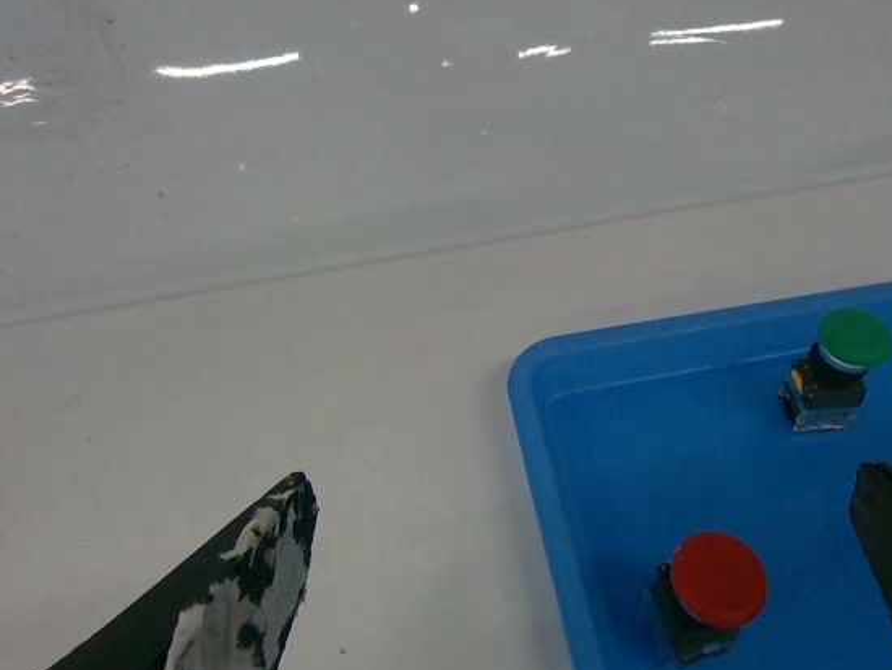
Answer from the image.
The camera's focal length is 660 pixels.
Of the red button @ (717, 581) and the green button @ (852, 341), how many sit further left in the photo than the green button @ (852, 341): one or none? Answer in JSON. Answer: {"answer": "one"}
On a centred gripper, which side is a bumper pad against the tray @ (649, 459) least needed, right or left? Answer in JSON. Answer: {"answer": "left"}
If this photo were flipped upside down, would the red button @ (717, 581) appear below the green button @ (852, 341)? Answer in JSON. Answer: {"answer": "no"}
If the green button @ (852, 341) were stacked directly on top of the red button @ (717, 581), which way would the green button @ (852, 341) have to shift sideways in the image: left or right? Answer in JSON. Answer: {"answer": "left"}
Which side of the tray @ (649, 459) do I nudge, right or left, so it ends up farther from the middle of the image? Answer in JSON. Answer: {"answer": "left"}
